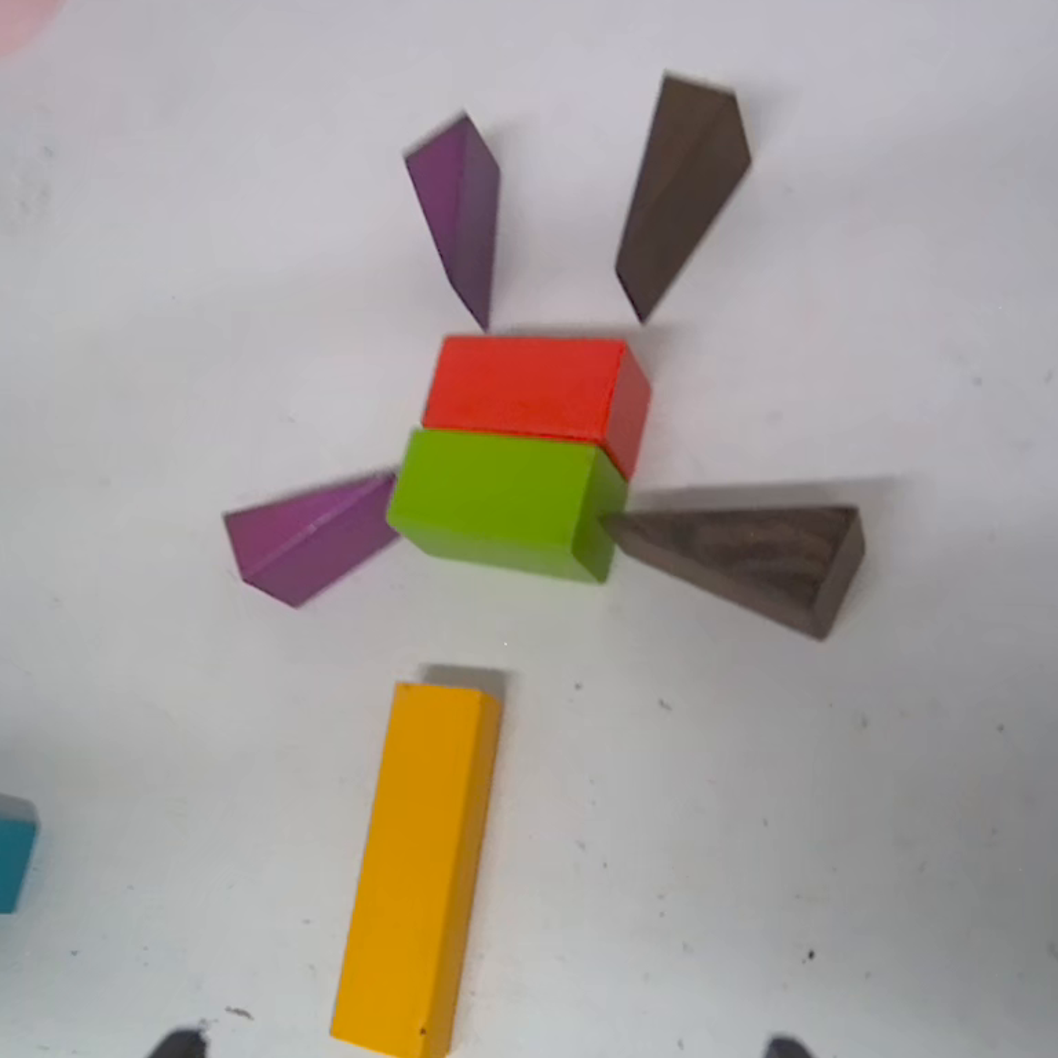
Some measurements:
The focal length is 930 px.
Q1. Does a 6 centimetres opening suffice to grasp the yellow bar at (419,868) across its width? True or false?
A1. True

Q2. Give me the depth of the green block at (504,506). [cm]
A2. 25.9 centimetres

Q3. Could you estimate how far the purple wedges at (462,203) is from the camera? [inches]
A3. 12.1 inches

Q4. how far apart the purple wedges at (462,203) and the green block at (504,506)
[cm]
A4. 10.9 centimetres

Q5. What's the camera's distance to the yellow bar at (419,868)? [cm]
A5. 25.2 centimetres

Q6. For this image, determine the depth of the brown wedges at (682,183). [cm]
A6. 27.7 centimetres

